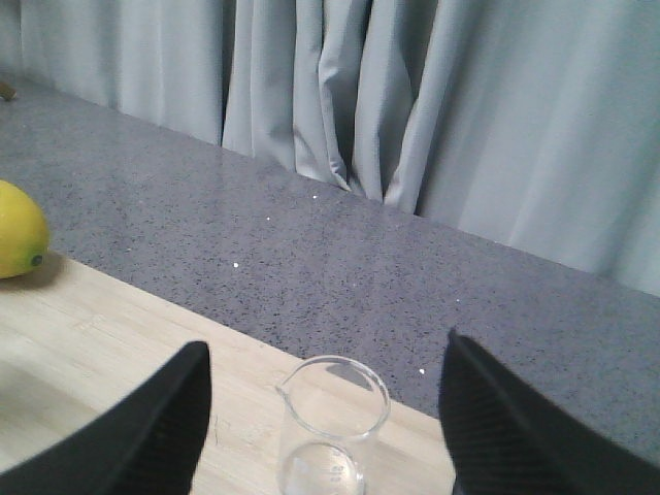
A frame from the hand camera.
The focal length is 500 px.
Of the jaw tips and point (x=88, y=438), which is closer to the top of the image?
the jaw tips

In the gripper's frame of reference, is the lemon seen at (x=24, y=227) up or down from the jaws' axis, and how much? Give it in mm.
41 down

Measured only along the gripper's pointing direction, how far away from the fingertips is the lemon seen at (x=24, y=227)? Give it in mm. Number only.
220

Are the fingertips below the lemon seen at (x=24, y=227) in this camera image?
yes

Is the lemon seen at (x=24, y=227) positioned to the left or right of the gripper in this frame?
left

